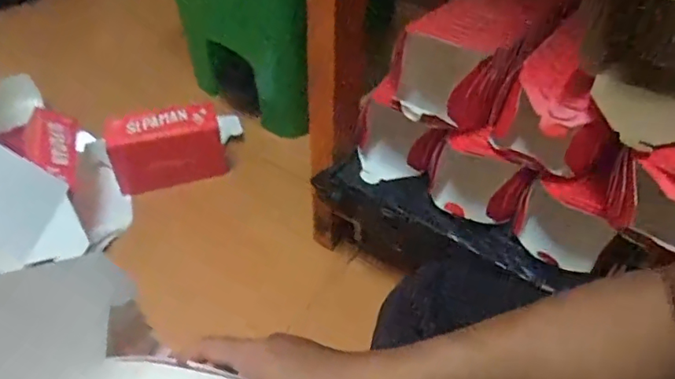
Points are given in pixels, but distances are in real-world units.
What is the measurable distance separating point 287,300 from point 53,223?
0.332m

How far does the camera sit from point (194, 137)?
0.821 metres

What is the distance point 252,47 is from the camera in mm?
922

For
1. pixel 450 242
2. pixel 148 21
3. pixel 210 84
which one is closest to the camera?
pixel 450 242

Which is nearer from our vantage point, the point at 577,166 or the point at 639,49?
the point at 639,49

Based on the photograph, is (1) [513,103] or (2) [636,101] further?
(1) [513,103]

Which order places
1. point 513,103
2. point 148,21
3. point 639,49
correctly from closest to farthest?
point 639,49, point 513,103, point 148,21

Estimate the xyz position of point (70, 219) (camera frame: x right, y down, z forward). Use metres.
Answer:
(-0.363, 0.041, 0.705)

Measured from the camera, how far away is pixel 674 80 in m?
0.456

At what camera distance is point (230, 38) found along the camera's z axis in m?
0.938

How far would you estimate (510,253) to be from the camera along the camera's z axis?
22.88 inches

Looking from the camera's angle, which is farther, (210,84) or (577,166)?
(210,84)

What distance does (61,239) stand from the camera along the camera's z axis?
0.696 m

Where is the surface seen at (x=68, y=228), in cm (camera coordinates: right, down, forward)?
(-36.4, 5.3, 70.4)

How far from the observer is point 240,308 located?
29.28 inches

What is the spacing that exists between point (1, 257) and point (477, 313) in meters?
0.588

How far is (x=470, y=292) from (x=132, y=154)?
1.811 ft

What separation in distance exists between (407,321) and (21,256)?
1.630 ft

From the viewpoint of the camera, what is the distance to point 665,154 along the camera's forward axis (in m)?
0.410

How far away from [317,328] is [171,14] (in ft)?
2.896

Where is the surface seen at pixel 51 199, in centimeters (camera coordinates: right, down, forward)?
(-38.6, 1.3, 70.1)

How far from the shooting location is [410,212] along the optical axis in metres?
0.630

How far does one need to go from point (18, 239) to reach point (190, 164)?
0.265m
